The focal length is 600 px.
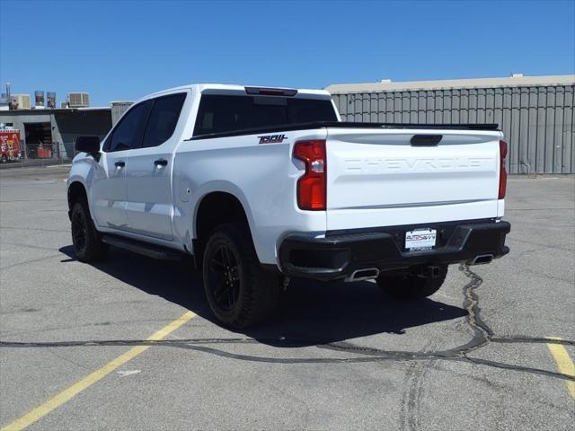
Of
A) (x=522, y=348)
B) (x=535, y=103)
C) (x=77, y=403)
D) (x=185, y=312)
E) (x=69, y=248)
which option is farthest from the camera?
(x=535, y=103)

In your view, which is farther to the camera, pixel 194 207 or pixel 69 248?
pixel 69 248

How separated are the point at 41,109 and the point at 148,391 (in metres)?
55.3

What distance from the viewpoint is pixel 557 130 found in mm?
23312

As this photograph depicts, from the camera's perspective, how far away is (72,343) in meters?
4.96

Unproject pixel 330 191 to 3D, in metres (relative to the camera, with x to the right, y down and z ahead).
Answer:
(0.30, -0.17, 4.23)

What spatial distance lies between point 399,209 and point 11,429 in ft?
9.74

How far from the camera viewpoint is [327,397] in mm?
3854

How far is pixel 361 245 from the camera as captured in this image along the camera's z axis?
4.27m

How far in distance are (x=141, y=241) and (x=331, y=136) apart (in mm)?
3261

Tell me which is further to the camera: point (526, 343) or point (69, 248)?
point (69, 248)

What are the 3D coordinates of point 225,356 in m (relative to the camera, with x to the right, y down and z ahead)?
(-0.47, 1.08, 4.61)

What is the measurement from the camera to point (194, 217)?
545 centimetres

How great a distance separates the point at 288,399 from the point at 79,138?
186 inches

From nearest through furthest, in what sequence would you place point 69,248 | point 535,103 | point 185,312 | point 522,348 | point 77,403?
point 77,403, point 522,348, point 185,312, point 69,248, point 535,103

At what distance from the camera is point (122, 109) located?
28766mm

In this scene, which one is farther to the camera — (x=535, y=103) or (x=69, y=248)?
(x=535, y=103)

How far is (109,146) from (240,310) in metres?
3.41

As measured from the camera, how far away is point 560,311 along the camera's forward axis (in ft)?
18.8

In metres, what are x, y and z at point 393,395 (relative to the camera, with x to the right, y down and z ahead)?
(0.68, 1.16, 3.87)

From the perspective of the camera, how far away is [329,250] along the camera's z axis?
418 centimetres

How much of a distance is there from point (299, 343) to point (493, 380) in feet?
5.04

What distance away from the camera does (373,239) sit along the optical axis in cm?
432
